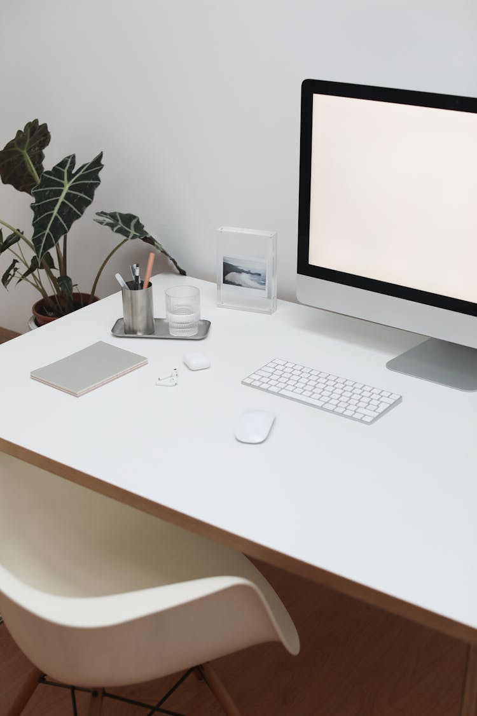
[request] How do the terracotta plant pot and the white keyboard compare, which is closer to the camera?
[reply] The white keyboard
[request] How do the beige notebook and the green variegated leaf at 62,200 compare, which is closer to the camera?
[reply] The beige notebook
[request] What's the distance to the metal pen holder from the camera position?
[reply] 2.24 m
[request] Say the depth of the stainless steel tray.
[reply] 2.27 m
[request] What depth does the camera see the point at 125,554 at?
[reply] 1.99 m
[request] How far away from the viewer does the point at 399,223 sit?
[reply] 2.07 m
